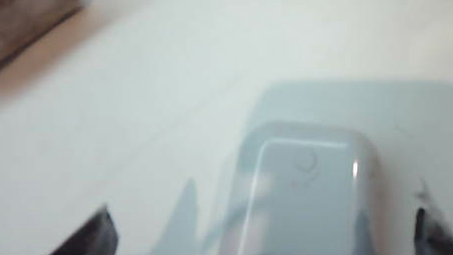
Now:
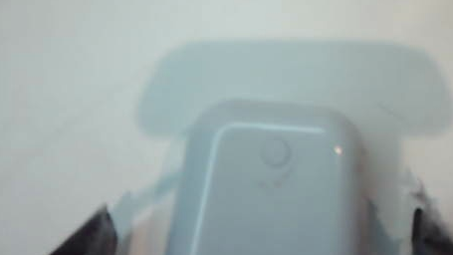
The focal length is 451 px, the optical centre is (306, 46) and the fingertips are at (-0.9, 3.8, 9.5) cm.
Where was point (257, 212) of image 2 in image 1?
[290, 207]
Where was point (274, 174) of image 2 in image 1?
[303, 178]
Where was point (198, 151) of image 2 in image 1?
[247, 159]
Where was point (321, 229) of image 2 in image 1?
[339, 221]
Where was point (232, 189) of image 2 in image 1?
[272, 188]
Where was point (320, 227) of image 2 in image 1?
[338, 220]
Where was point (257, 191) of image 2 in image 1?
[290, 191]
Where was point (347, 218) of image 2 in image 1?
[361, 213]
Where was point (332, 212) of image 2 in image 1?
[348, 208]
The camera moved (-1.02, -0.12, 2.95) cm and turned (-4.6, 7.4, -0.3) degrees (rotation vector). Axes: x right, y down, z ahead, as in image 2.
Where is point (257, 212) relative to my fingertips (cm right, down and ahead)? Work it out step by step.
Same point in image 1: (290, 207)
Lens distortion: small
Corrected for the turn = (290, 207) rotated by (4.6, -7.4, 0.3) degrees = (231, 169)
Shift in y = 169 − 212 = -43 px
Pixels from centre = 169 − 46 = 123 px
Depth = (focal length × move down − pixels from centre × move ahead) / shift = (451 × (-0.12) − 123 × 2.95) / (-43) = (-54.12 − 362.85) / (-43) = -416.97 / (-43) = 9.7 cm
Right of the camera = (x − centre x) × depth / focal length = (257 − 306) × 9.7 / 451 = -1.1 cm
Down from the camera = (y − centre y) × depth / focal length = (212 − 46) × 9.7 / 451 = 3.6 cm
From the fingertips = (right, down, depth) − fingertips = (-1.1, 3.6, 9.7) − (-0.9, 3.8, 9.5) = (-0.2, -0.2, 0.2) cm
Is that point where the fingertips would close? yes
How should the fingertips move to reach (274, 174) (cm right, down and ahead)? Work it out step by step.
Same point in image 1: (303, 178)
Lens distortion: small
Corrected for the turn = (303, 178) rotated by (4.6, -7.4, 0.3) degrees = (244, 140)
Shift in y = 140 − 174 = -34 px
Pixels from centre = 140 − 46 = 94 px
Depth = (focal length × move down − pixels from centre × move ahead) / shift = (451 × (-0.12) − 94 × 2.95) / (-34) = (-54.12 − 277.3) / (-34) = -331.42 / (-34) = 9.7 cm
Right of the camera = (x − centre x) × depth / focal length = (274 − 306) × 9.7 / 451 = -0.7 cm
Down from the camera = (y − centre y) × depth / focal length = (174 − 46) × 9.7 / 451 = 2.8 cm
From the fingertips = (right, down, depth) − fingertips = (-0.7, 2.8, 9.7) − (-0.9, 3.8, 9.5) = (0.2, -1.0, 0.2) cm
Is that point where the fingertips would close? maybe
